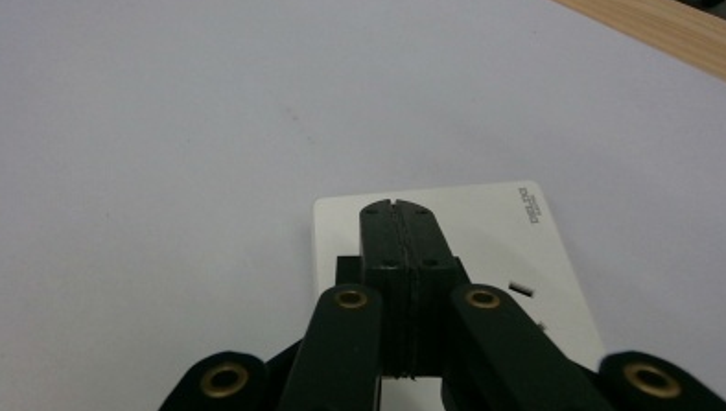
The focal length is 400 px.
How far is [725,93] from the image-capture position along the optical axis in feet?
0.69

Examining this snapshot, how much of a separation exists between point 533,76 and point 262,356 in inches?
7.50

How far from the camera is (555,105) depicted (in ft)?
0.67

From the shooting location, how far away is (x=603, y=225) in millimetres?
168

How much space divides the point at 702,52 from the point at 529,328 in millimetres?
296

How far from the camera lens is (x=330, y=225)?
13.9cm

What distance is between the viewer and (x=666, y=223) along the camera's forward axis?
16.9 centimetres

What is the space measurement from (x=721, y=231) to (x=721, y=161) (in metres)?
0.04

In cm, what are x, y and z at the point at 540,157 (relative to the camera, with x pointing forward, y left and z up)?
(18.6, -8.2, 2.2)

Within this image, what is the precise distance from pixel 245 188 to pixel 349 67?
3.54 inches

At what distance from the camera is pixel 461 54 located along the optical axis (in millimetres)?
222

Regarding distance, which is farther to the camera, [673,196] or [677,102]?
[677,102]

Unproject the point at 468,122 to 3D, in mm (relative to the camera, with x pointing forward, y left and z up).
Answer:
(196, -52, 40)

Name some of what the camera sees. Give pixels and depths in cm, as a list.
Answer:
- white power strip (485,264): 13.2 cm

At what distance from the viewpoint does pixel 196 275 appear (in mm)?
153

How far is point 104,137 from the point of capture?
188mm

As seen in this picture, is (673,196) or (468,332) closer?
(468,332)

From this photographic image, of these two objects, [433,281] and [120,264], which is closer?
[433,281]
